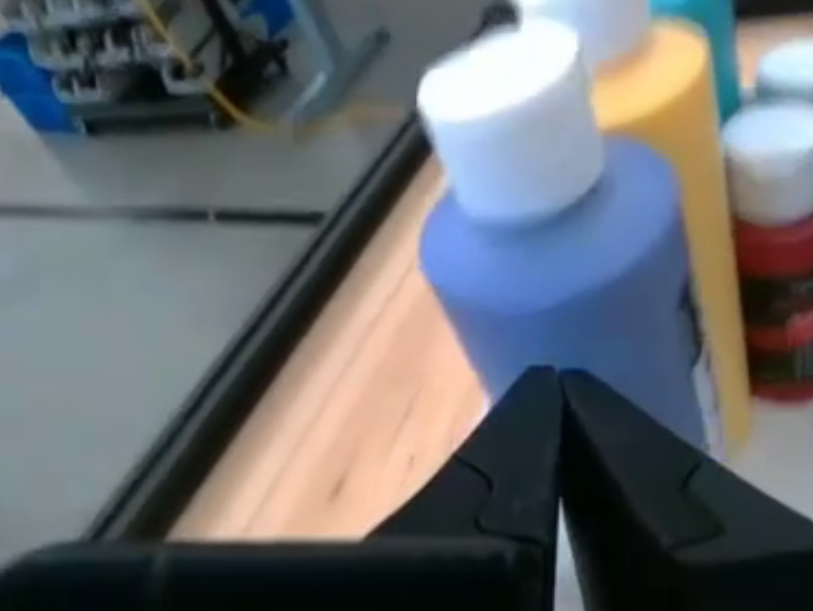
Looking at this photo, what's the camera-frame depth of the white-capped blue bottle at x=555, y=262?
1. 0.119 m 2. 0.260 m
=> 1
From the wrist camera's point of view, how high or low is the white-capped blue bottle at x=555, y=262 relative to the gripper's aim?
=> 0.018 m up
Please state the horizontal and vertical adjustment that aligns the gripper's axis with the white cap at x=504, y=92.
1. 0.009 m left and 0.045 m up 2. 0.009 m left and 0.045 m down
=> 1
